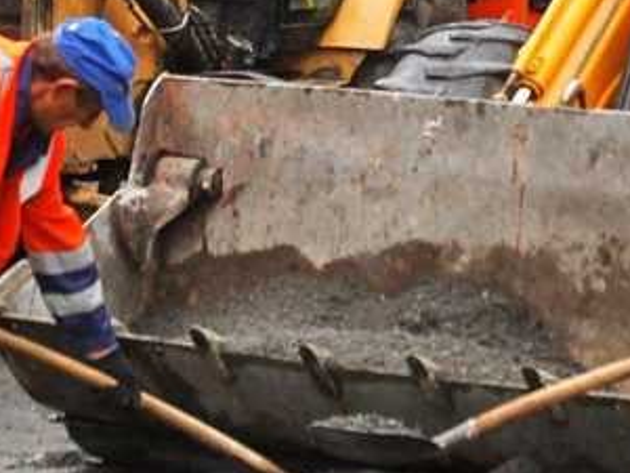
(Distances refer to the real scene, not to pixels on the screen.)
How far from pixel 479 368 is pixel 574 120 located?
0.71 metres

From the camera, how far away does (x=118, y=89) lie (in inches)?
193

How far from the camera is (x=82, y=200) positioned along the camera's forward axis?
26.1 feet

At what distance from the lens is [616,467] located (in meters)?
5.30

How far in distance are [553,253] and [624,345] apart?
12.5 inches

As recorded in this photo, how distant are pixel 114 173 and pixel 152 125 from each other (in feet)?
7.06

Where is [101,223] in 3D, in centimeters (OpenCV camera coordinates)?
(-59, -3, 620)

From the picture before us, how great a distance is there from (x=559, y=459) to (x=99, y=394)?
1.19 m

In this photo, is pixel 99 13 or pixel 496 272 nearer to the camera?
pixel 496 272

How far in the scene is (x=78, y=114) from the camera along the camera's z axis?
16.3 feet

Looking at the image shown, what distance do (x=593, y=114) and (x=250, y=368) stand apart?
3.64 feet

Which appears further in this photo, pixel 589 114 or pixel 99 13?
pixel 99 13

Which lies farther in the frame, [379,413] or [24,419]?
[24,419]

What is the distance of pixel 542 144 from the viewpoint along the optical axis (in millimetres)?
5816

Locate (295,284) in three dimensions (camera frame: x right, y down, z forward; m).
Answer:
(-0.05, 0.13, 6.13)

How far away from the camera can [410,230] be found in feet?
19.7

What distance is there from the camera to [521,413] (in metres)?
5.04

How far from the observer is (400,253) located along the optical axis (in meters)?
6.03

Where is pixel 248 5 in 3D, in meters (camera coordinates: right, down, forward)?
(-0.27, -0.96, 9.22)

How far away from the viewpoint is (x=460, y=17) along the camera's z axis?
10155 millimetres

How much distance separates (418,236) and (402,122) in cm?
31
